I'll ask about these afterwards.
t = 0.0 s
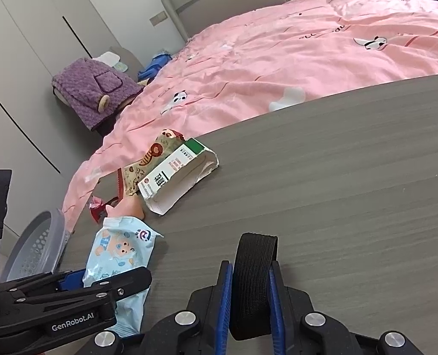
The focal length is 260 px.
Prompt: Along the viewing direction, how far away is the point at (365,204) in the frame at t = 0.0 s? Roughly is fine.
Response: 158 mm

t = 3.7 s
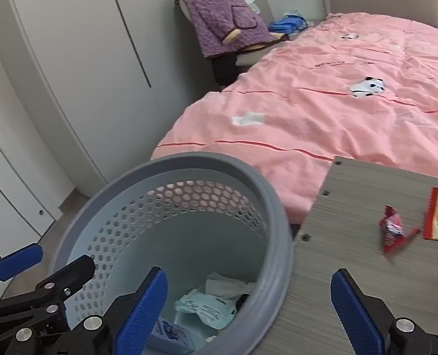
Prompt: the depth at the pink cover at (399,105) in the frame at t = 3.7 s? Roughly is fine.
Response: 447 mm

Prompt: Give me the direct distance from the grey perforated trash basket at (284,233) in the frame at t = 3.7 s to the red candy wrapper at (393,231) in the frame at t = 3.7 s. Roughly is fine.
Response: 88 mm

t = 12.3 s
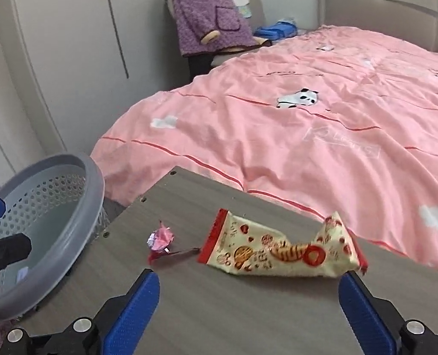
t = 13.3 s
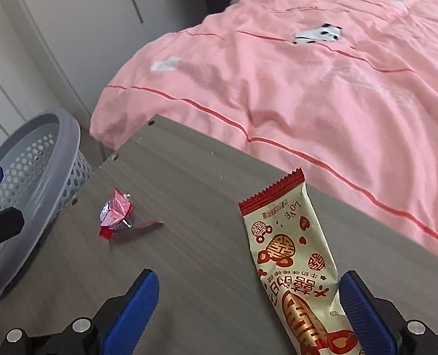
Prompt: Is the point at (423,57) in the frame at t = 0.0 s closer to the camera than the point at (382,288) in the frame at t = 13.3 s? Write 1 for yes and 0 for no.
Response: 0

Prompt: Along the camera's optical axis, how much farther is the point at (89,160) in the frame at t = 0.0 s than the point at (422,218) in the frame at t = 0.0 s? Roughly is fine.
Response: 733 mm

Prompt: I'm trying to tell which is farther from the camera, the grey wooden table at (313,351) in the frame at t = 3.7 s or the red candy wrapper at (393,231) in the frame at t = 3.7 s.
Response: The red candy wrapper

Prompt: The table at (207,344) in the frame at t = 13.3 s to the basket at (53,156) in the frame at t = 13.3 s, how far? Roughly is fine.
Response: 217 mm

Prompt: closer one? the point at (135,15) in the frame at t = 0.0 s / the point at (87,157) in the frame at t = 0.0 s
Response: The point at (87,157) in the frame at t = 0.0 s

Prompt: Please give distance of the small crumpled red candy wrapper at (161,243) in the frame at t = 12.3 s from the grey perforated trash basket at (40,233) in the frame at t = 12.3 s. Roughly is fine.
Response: 339 mm

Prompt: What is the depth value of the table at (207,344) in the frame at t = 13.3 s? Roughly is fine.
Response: 120 mm

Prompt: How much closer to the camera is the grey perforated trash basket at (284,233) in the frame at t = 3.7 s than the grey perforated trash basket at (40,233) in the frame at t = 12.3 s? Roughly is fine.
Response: 199 mm

